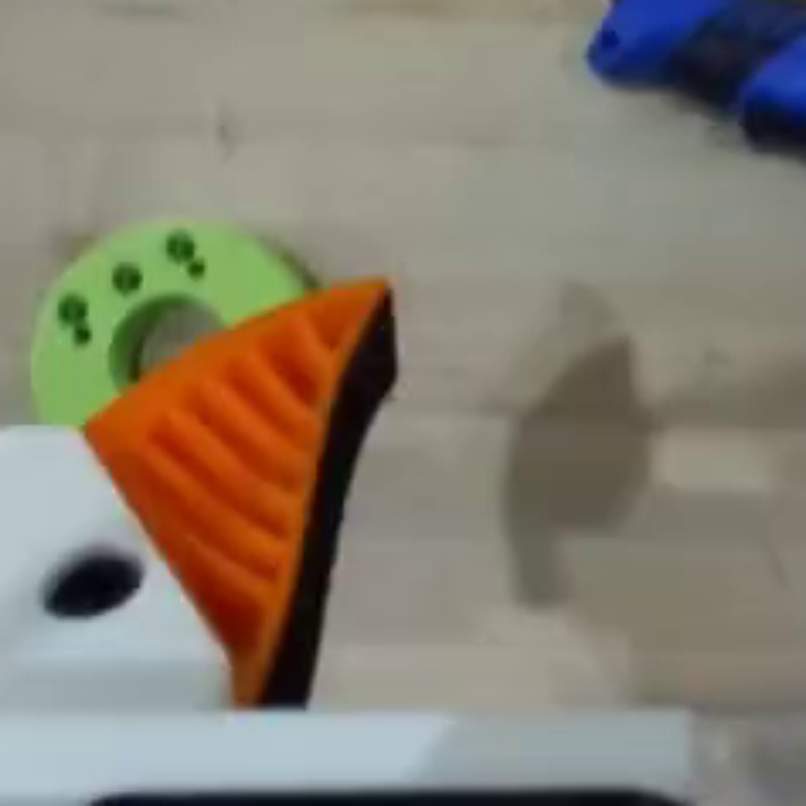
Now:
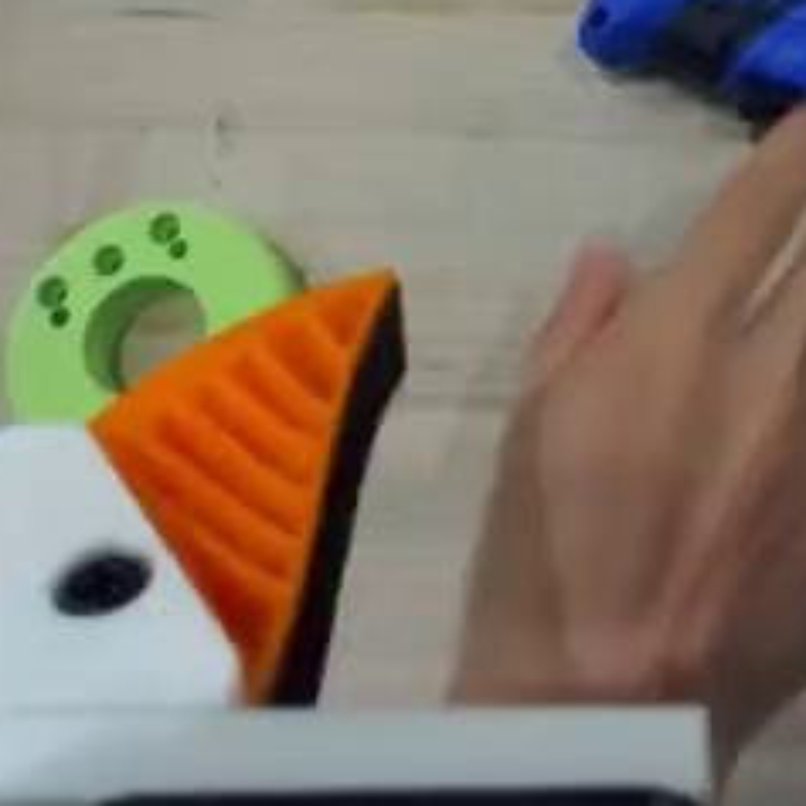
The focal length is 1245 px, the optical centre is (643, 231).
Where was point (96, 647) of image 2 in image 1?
on the gripper
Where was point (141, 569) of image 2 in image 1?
on the gripper
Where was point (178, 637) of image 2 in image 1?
on the gripper
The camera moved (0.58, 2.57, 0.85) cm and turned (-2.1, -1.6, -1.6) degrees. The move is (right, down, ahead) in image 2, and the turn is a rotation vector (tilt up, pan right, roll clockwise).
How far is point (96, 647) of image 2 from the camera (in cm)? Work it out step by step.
Same point in image 1: it moves with the camera, so can't triangulate
Depth by eye: about 10.9 cm
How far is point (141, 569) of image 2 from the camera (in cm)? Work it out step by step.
Same point in image 1: it moves with the camera, so can't triangulate
Depth by eye: about 11.8 cm
